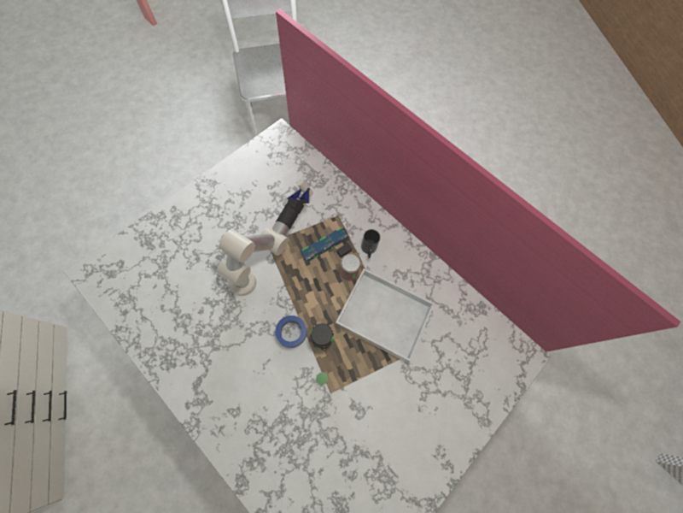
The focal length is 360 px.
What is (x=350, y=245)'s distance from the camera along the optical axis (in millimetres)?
1463

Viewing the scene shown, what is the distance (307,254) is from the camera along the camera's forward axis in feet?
4.591

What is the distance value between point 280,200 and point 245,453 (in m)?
0.959

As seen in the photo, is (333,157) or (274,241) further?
(333,157)

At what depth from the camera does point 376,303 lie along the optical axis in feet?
4.517

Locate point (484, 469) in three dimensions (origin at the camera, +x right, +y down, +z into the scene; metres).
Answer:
(0.750, 1.118, 1.865)

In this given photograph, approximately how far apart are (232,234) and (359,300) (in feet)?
1.767

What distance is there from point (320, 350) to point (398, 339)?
11.51 inches

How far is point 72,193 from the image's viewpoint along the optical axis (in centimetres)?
232.8

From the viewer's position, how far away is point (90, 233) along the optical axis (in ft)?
7.326

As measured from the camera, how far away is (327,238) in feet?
4.687

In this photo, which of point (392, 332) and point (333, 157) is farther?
point (333, 157)

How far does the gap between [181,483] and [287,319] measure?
1.191 meters

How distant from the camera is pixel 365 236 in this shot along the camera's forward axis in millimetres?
1431

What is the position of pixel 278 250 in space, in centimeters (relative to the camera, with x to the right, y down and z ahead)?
(-23.0, -2.4, 130.6)

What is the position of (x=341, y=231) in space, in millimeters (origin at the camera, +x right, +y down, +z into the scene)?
(-2, -102, 1443)

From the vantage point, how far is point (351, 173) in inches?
65.02

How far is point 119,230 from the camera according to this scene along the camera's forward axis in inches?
88.60

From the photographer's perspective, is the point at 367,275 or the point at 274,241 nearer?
the point at 274,241

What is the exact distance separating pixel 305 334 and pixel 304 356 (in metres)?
0.088

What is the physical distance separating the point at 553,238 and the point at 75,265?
5.507ft
